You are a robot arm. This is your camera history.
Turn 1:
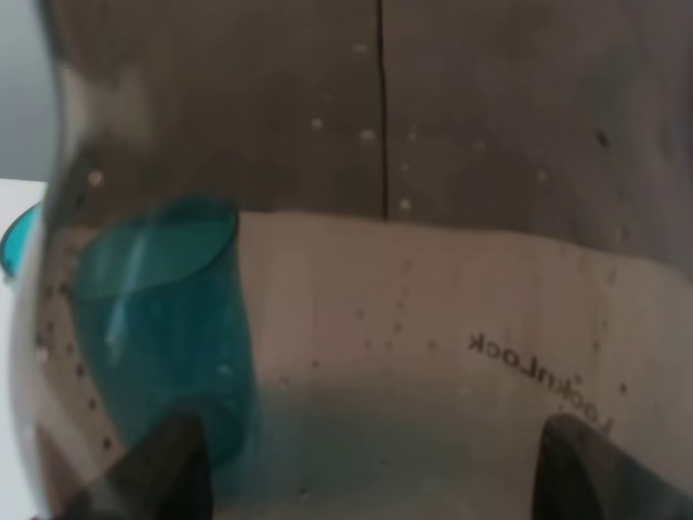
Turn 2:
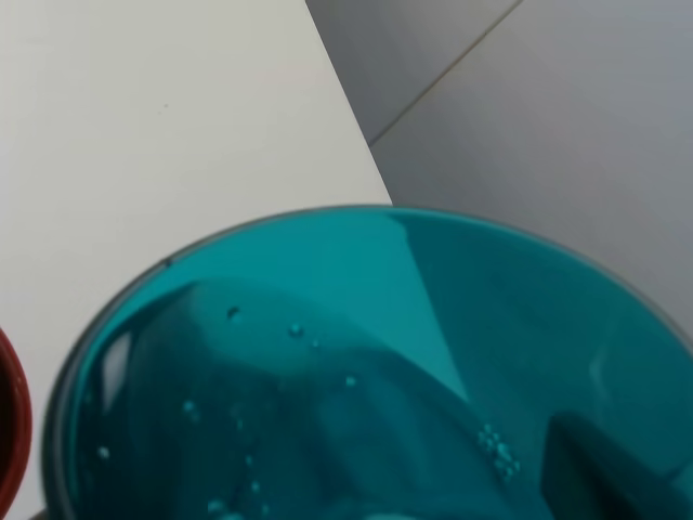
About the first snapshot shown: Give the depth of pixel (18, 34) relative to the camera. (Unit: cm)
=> I'd estimate 48 cm.
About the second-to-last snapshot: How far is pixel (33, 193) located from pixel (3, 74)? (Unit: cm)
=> 17 cm
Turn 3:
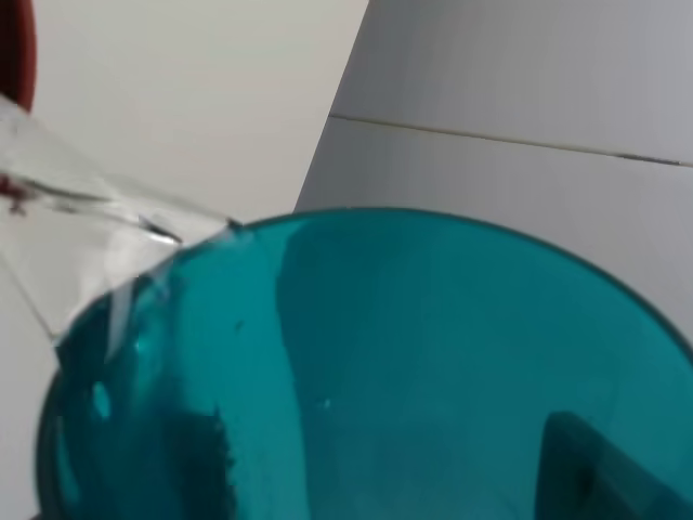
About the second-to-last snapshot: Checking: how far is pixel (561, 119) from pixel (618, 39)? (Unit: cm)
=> It comes to 6 cm.
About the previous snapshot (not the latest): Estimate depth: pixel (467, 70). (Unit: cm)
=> 53 cm from the camera.
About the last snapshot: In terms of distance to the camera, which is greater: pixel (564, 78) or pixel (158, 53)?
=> Pixel (564, 78) is the farther one.
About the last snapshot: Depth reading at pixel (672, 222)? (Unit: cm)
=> Maybe 47 cm.
